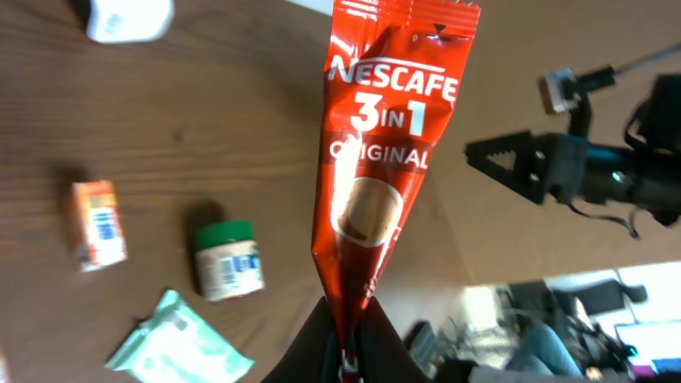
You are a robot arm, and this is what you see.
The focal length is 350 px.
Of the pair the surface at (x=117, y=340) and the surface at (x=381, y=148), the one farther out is the surface at (x=117, y=340).
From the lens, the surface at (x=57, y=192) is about 32.4 centimeters away.
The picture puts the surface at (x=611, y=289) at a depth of 282.7 centimeters.
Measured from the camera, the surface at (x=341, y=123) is 7.9 centimeters away.
